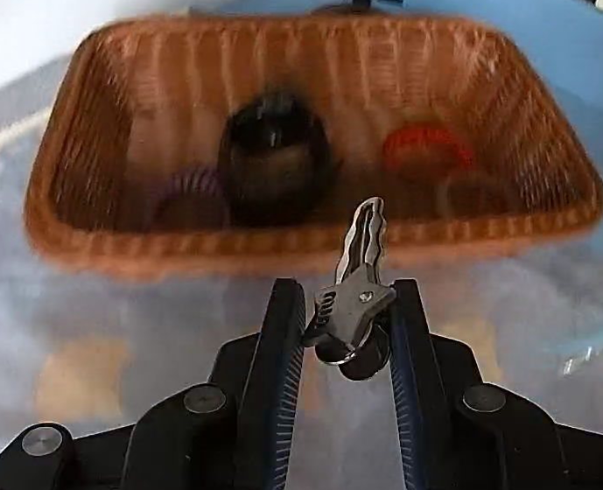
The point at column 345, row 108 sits 36.2 cm from the camera.
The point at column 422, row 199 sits 30.4 cm from the camera.
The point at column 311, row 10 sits 47.6 cm from the camera.
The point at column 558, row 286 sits 29.3 cm from the camera.
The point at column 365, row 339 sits 11.6 cm from the camera.
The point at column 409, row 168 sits 32.0 cm from the camera.
